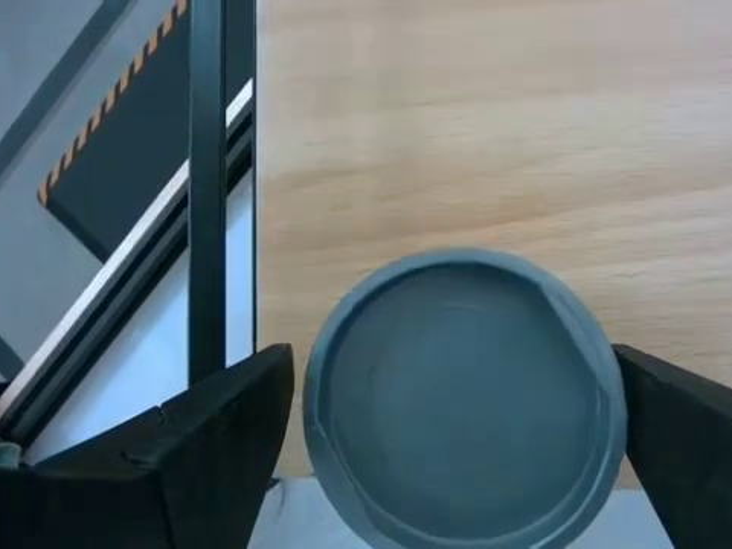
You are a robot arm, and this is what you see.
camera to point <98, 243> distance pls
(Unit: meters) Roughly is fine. Roughly 1.32 m from the viewpoint.
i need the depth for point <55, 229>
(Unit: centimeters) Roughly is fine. Around 140 cm.
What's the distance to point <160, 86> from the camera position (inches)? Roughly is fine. 51 in, roughly.
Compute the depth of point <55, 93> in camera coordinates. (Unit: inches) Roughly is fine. Roughly 56 in.
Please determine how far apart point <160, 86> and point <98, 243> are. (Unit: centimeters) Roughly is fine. Best guess: 43 cm.
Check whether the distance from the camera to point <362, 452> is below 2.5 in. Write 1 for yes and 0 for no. 0
